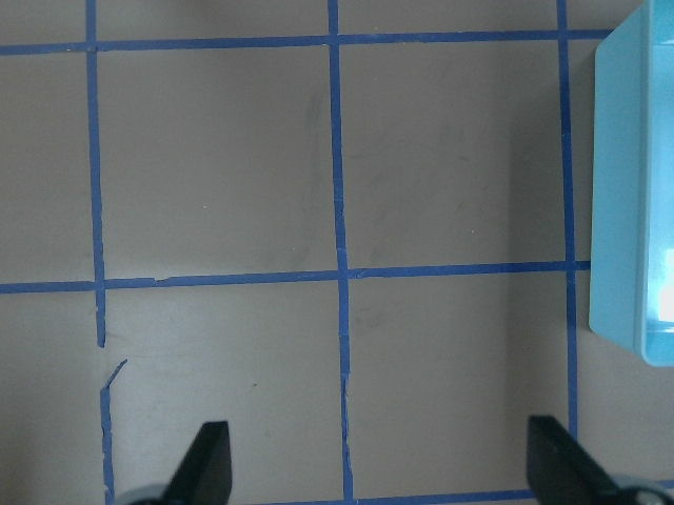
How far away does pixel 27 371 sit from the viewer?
1.605 feet

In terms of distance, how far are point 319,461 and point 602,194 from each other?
0.395 meters

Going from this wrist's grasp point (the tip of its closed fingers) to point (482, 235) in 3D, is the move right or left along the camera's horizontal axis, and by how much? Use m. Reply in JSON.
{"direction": "right", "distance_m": 0.133}

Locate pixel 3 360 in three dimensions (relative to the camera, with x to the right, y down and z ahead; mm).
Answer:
(-343, 112, 488)

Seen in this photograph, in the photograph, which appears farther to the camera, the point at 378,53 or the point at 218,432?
the point at 378,53

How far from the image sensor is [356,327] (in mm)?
500

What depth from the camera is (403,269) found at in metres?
0.500

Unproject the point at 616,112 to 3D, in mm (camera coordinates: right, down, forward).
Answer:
(259, -130, 460)

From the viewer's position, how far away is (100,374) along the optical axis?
49.2cm

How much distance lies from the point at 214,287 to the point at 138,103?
200 millimetres

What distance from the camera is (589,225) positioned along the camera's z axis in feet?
1.659

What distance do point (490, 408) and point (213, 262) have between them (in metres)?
0.324

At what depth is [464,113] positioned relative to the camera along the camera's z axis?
0.498 m

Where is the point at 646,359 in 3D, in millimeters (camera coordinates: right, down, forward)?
(256, 93, 410)

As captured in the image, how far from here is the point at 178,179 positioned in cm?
49.0

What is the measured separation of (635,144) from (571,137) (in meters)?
0.080

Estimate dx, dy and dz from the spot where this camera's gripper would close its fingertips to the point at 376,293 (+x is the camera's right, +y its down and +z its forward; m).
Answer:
(0.023, -0.015, 0.341)

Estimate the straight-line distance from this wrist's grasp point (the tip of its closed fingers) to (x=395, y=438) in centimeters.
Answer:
37.3

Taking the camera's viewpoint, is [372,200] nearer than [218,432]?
No

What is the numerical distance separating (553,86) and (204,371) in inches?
18.19

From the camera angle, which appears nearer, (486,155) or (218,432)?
(218,432)

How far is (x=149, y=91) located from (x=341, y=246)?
24.8 cm

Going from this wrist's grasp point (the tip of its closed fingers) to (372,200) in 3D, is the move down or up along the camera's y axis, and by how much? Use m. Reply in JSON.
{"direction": "up", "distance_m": 0.110}

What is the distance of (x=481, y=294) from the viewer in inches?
19.84

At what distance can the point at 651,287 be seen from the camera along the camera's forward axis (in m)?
0.505
